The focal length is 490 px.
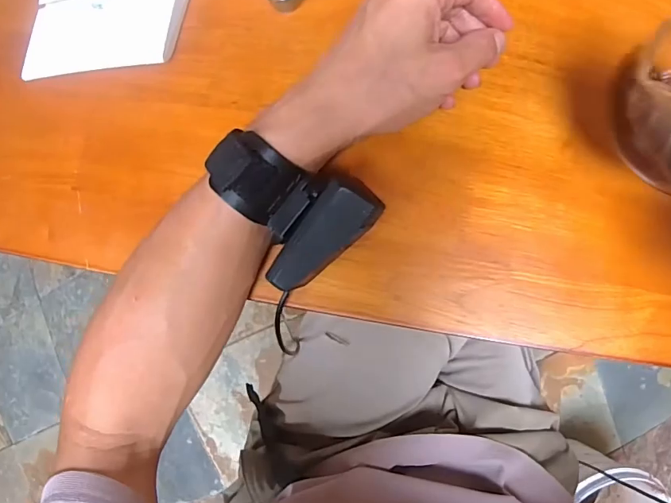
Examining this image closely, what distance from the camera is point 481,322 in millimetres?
289

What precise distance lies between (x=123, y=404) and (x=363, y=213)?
0.167 m

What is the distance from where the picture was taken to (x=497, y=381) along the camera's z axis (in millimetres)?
448

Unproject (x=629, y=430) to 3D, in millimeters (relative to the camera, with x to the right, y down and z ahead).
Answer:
(690, 426, 955)

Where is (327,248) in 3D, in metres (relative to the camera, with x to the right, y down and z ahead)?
(-0.004, -0.002, 0.259)

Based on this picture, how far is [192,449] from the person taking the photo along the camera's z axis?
1.040m

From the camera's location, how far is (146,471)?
0.255 m

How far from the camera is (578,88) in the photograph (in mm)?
294

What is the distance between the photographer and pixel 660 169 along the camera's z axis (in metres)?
0.205

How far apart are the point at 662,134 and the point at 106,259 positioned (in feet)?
1.107

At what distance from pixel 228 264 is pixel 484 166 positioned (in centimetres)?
16.3

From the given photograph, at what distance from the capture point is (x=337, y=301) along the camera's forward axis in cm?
29.9

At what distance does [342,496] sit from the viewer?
0.342 metres

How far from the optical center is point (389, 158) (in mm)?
293

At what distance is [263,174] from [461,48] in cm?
12.5

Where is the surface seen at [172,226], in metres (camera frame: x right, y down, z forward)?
(-0.087, -0.014, 0.249)

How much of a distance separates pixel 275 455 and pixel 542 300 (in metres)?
0.273
